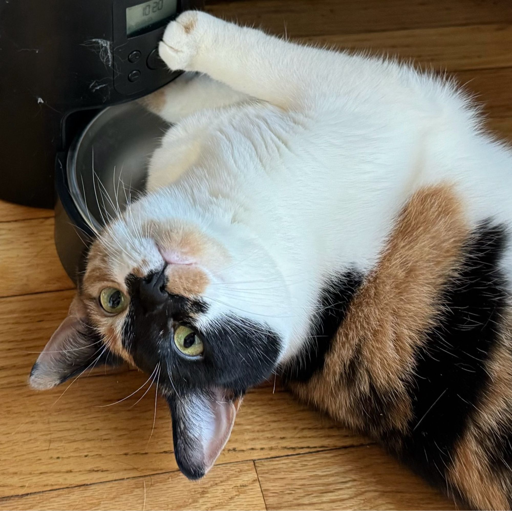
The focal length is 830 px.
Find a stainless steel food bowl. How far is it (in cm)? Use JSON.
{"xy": [102, 175], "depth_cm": 64.5}
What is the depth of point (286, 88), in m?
0.571
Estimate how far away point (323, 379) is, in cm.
55.0
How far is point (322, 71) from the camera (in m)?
0.564
